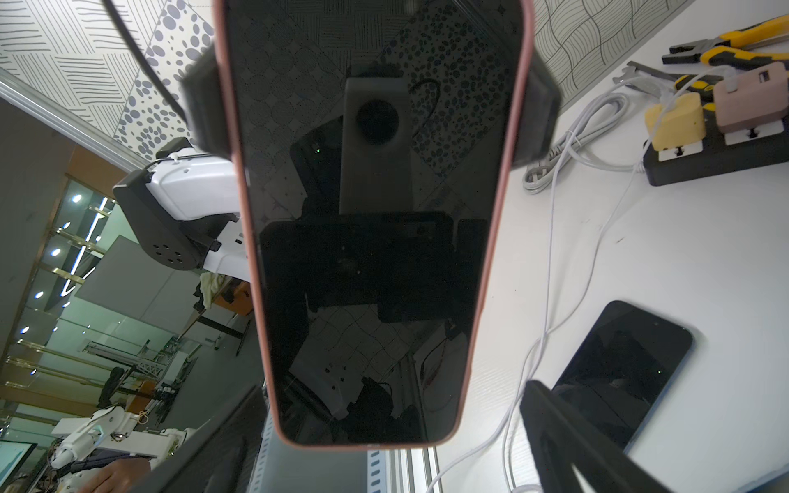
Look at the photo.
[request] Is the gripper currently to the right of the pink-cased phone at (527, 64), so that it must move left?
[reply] Nope
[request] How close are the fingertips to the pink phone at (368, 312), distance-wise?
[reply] 31 mm
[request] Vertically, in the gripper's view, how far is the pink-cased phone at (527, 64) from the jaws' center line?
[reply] Up by 94 mm
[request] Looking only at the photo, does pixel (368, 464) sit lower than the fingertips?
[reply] Yep
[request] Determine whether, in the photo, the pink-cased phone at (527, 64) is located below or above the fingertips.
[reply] Above
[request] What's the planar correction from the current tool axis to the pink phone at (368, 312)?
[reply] Left by 8 mm, up by 28 mm
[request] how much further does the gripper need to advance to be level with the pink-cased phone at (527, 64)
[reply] 13 mm
